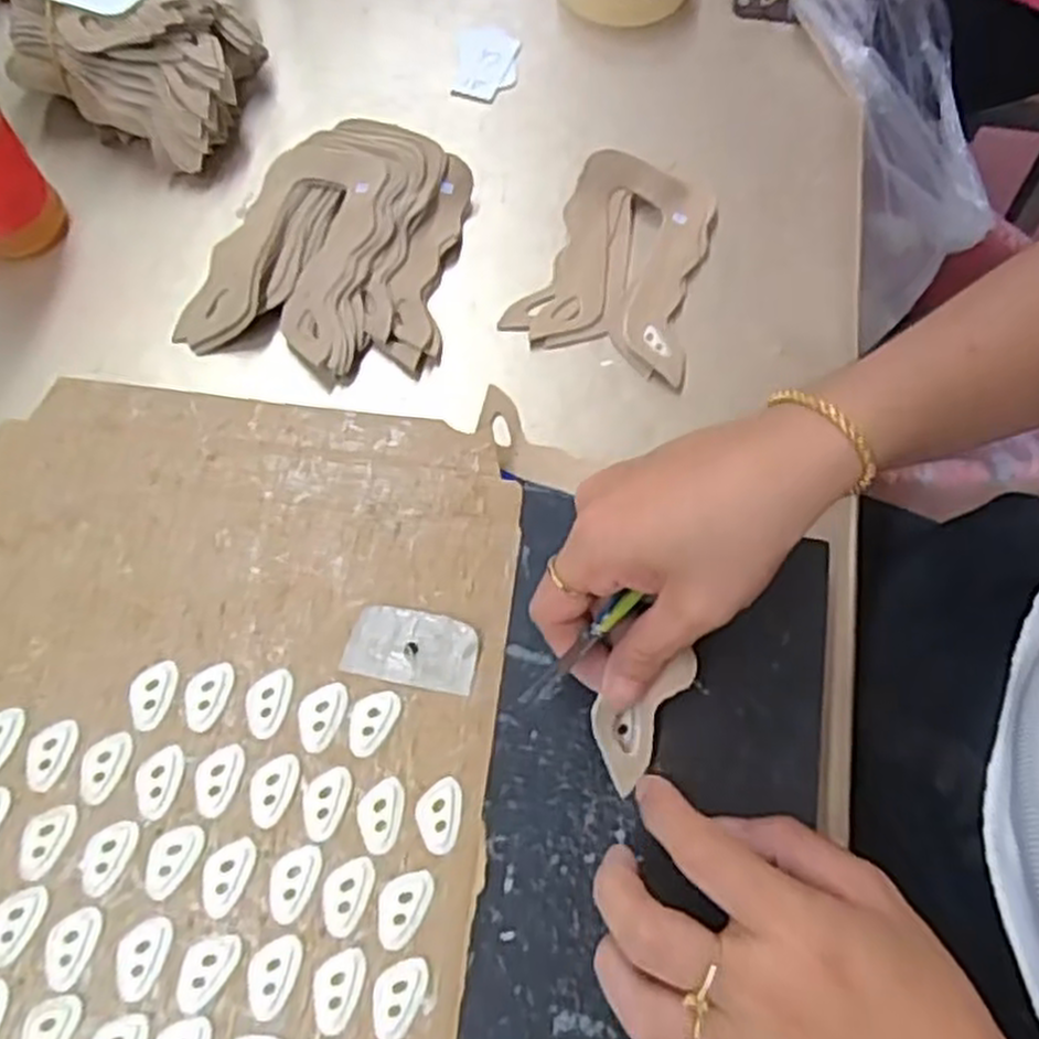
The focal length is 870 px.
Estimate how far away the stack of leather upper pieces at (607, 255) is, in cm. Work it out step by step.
Endpoints: (618, 150), (557, 348)
Actual size ≈ 10.9 cm
Size in the image = √((618 − 557)² + (348 − 150)²) = 207 px
Depth = focal length × actual size / size in the image = 870 × 10.9 / 207 = 45.8 cm
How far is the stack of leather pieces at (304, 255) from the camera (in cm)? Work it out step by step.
Endpoints: (399, 127), (328, 390)
Actual size ≈ 14.2 cm
Size in the image = √((399 − 328)² + (390 − 127)²) = 272 px
Depth = focal length × actual size / size in the image = 870 × 14.2 / 272 = 45.4 cm
